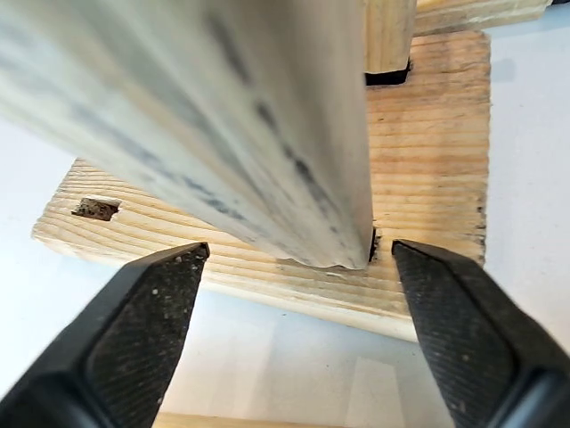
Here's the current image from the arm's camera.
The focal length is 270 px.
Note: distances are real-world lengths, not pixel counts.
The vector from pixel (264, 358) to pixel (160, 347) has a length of 7 centimeters.
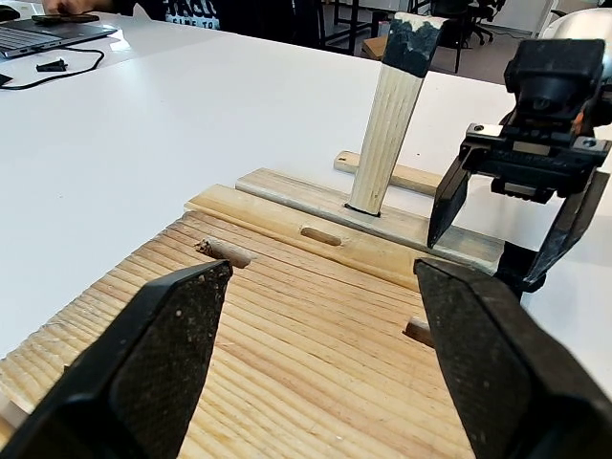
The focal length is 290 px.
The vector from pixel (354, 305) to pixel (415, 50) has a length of 16 centimeters.
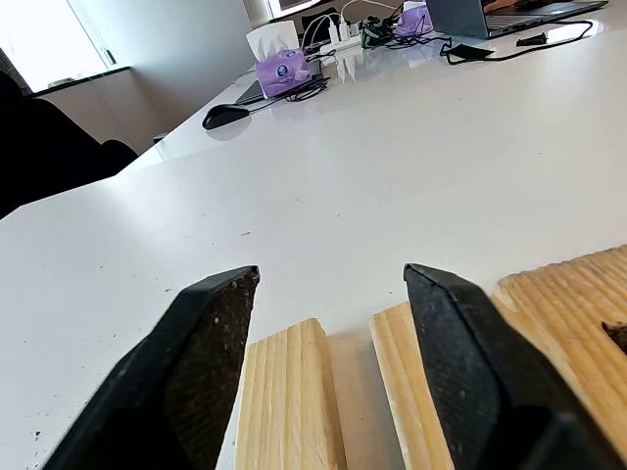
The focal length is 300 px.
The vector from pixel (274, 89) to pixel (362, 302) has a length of 71 centimeters.
